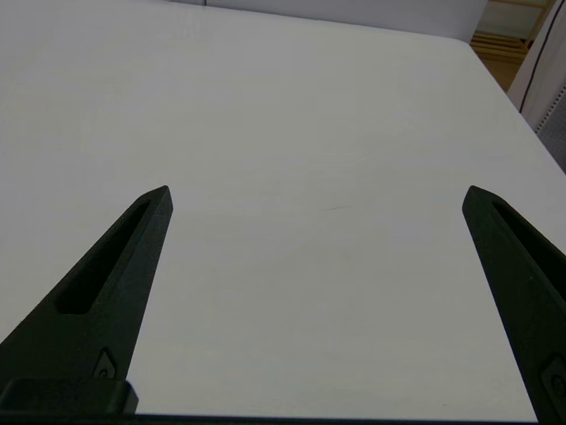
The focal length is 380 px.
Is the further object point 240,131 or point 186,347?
point 240,131

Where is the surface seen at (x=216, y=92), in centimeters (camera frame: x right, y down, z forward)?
(-7.6, -13.6, 43.4)

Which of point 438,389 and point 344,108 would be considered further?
point 344,108

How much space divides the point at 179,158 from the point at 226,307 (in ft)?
0.521

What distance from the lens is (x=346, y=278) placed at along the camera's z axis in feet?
0.880

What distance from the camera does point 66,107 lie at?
378 millimetres

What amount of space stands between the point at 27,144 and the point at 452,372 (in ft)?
1.225

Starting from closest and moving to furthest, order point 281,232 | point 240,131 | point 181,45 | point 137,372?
point 137,372, point 281,232, point 240,131, point 181,45

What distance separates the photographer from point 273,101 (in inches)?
17.17

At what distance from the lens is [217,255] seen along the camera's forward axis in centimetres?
26.9

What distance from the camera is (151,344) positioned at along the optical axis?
217 mm

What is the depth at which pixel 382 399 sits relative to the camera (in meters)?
0.210

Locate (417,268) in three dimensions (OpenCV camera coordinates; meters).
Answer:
(0.100, 0.041, 0.282)

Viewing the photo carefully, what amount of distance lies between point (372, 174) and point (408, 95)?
188mm

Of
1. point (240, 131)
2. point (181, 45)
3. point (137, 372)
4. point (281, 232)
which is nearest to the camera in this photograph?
point (137, 372)

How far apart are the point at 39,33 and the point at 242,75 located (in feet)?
0.897

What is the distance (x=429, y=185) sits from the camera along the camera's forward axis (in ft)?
1.172

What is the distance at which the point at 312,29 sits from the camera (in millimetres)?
623

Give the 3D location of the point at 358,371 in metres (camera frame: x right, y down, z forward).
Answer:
(0.044, 0.092, 0.220)

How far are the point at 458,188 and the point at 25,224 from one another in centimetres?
36.2

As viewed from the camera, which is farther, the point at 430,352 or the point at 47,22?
the point at 47,22

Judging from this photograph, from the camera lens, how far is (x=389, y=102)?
0.468 meters

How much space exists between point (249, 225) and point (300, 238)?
40 mm
